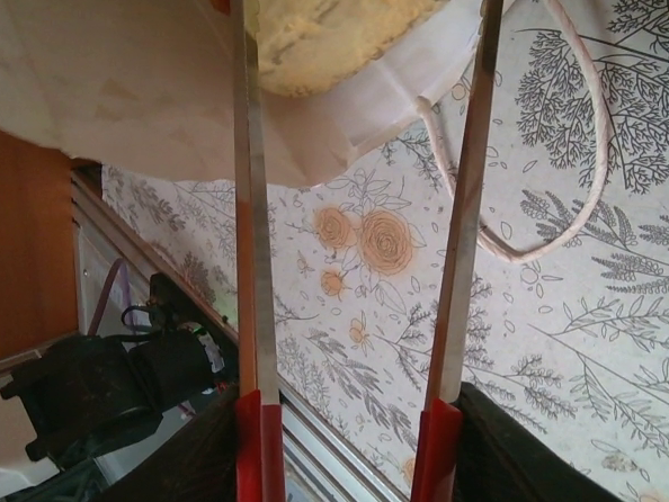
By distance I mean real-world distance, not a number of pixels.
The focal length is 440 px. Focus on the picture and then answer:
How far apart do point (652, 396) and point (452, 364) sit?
162mm

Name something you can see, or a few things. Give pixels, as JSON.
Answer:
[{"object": "white cord handle", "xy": [586, 213]}]

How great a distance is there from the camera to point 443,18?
203 mm

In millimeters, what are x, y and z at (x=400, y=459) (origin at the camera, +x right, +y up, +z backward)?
(45, -142, -294)

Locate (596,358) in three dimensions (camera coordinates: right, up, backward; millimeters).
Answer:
(119, -49, -194)

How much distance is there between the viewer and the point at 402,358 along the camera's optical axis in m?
0.271

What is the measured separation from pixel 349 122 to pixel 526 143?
101 mm

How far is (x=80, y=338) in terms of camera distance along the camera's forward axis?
34.1 centimetres

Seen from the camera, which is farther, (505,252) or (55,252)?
(55,252)

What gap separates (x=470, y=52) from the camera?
201 millimetres

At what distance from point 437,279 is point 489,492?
177 millimetres

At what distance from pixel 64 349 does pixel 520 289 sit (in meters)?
0.319

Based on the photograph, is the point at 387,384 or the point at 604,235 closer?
the point at 604,235

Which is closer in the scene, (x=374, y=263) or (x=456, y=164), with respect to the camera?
(x=456, y=164)

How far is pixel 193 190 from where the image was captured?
387 mm

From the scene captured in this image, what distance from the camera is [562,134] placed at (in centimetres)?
18.3

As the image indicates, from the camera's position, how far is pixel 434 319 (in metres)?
0.249

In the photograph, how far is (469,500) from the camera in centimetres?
7.9
